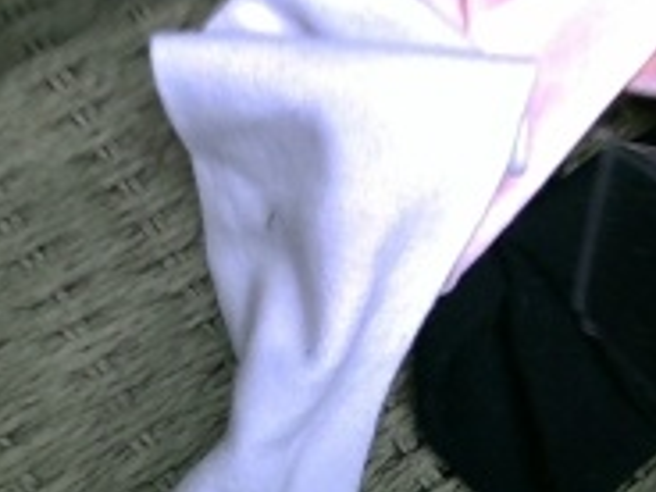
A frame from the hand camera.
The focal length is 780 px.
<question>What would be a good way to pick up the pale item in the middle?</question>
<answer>Pinch a fold of the soft fabric gently and lift it slowly so it doesn't drag the neighbouring pieces along.</answer>
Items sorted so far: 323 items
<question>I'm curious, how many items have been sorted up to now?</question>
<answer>So far, 323 items have been sorted.</answer>
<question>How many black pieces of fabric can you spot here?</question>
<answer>There appears to be one black piece of fabric.</answer>
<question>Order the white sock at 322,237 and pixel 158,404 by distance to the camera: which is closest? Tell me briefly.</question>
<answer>The white sock at 322,237 is closer to the camera.</answer>
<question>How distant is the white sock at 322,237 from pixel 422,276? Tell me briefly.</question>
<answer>Best guess: 2.2 centimetres.</answer>
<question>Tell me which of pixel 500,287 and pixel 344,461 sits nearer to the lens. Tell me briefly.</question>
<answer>Pixel 344,461 is closer to the camera.</answer>
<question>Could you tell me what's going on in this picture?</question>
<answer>It is a slightly blurry close-up of a pale, sock-like piece of fabric lying on a greenish-brown woven surface, with pink and black fabric beside it.</answer>
